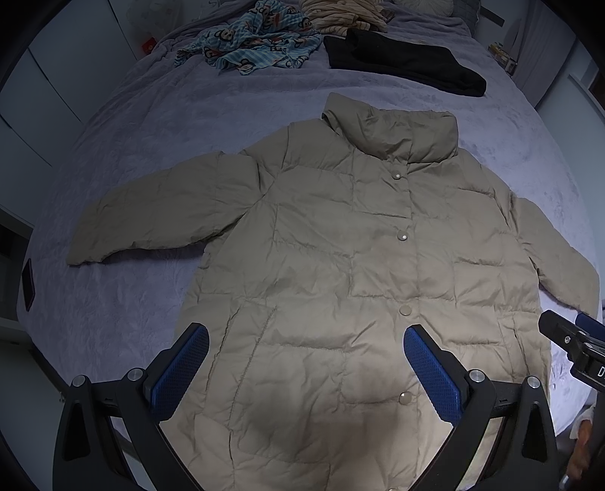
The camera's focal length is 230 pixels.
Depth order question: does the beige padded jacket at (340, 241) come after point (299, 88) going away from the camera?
Nope

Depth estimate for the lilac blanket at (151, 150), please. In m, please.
Somewhere near 0.380 meters.

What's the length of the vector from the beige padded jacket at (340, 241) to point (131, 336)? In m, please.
Roughly 0.326 meters in a straight line.

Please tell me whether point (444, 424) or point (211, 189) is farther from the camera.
It's point (211, 189).

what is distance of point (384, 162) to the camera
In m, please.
Somewhere near 0.325 meters.

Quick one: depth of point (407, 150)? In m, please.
Point (407, 150) sits about 0.308 meters away.

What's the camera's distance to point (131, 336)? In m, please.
Maybe 0.258 meters.

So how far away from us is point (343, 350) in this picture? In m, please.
0.228 meters, roughly.

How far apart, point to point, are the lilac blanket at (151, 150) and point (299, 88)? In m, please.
The distance is about 0.348 meters.

